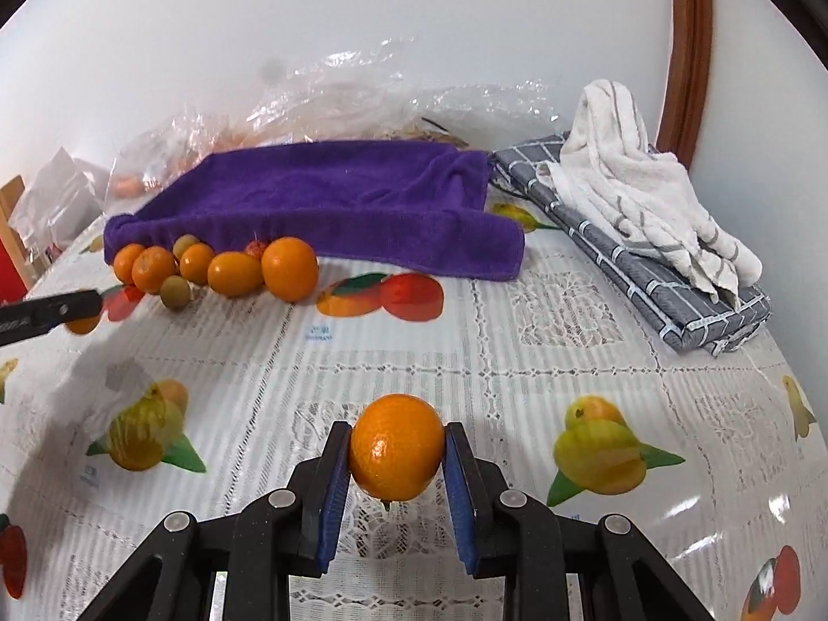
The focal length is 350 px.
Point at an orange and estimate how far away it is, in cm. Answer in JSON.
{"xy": [398, 434], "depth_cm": 10.1}
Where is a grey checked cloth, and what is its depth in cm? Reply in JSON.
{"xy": [680, 313], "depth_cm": 18.3}
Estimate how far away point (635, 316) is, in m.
0.22
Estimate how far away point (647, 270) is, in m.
0.22
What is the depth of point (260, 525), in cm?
6.4
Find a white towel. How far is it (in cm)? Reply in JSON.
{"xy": [639, 197], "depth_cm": 22.9}
